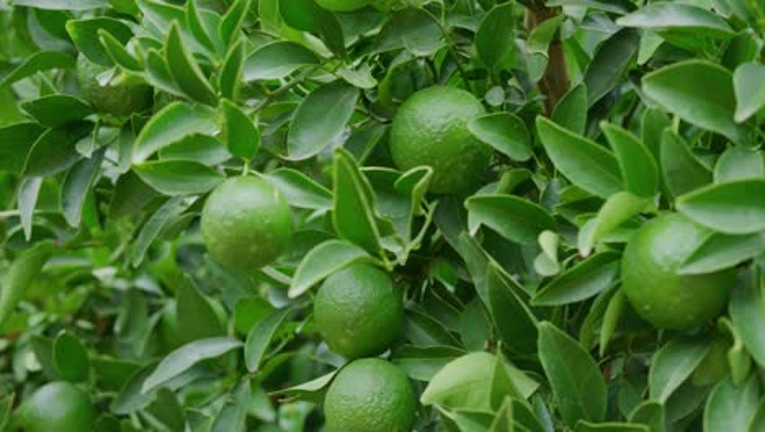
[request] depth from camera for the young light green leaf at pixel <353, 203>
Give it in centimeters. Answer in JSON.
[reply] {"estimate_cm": 76.7}
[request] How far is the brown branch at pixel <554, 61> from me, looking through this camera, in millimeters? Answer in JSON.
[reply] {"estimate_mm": 969}
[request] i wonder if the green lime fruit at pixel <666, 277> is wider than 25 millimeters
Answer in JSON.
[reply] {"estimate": true}
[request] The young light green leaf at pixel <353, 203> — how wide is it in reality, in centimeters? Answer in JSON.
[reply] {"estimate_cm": 1.9}
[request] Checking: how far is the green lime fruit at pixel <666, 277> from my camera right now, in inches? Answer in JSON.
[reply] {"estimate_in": 28.8}
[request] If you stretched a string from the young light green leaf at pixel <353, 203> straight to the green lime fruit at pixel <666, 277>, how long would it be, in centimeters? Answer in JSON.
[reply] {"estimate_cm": 13.9}
